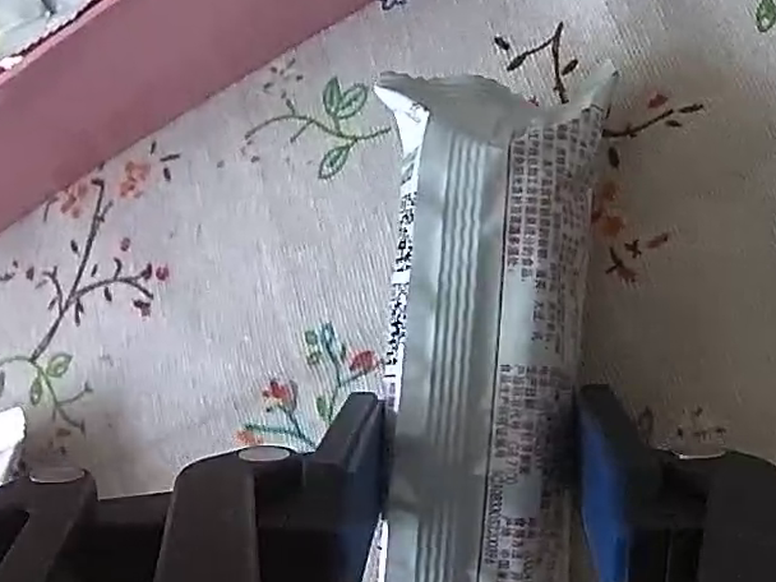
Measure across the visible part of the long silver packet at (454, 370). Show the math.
Actual size: about 2.6 cm
Opposite edges: (386, 370), (576, 372)
Size in pixels = sqrt((576 - 386)^2 + (372 - 370)^2) = 190 px
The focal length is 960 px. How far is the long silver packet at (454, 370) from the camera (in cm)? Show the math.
Distance = focal length * actual size / size in pixels = 960 * 2.6 / 190 = 13.1 cm
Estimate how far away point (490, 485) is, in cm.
12.4
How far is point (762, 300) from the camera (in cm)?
15.9
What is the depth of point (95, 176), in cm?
21.9
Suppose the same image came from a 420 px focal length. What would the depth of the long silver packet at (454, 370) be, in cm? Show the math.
Distance = focal length * actual size / size in pixels = 420 * 2.6 / 190 = 5.7 cm
